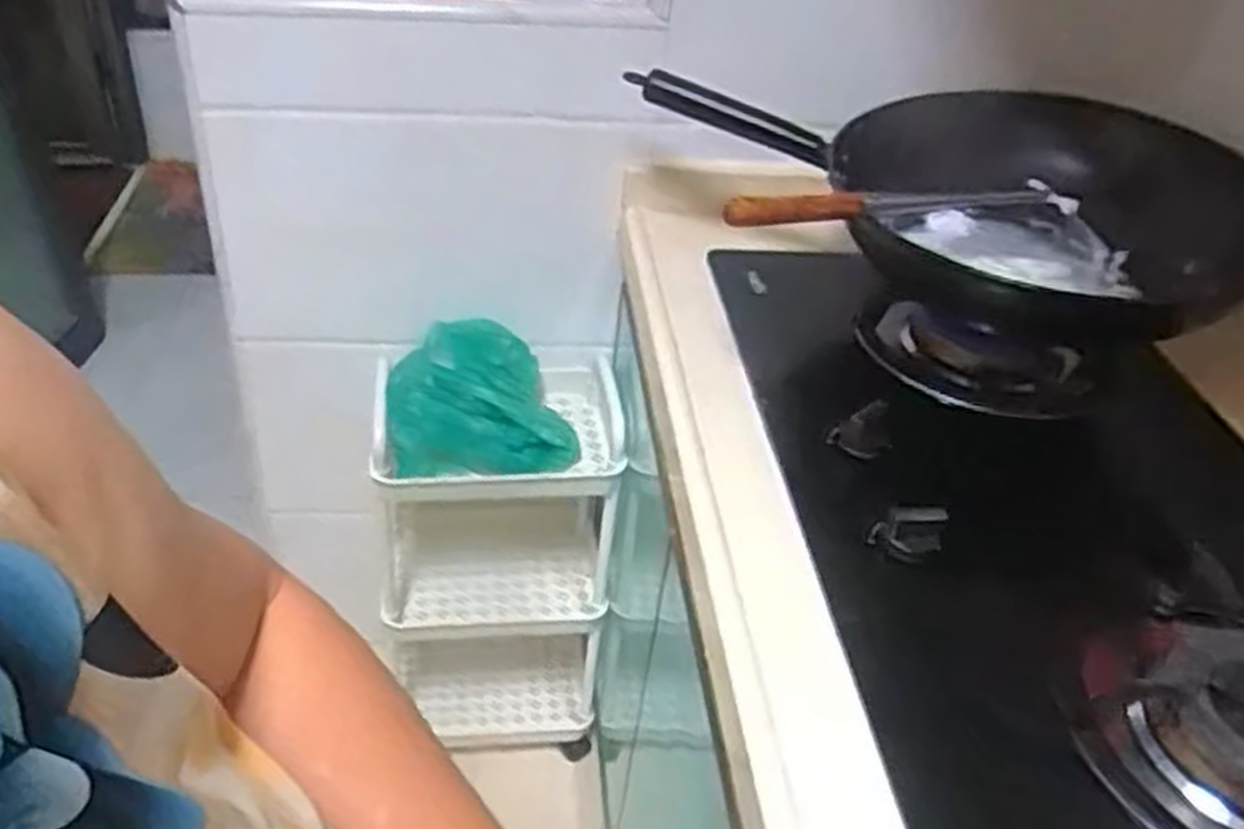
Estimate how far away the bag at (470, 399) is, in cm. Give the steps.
Edge pixels: (384, 435), (578, 435)
Physical size ≈ 23.3 cm
Size in pixels = 578 − 384 = 194 px
Focal length ≈ 970 px
Distance from the camera = focal length × physical size ÷ size in pixels = 970 × 23.3 ÷ 194 = 116.5 cm
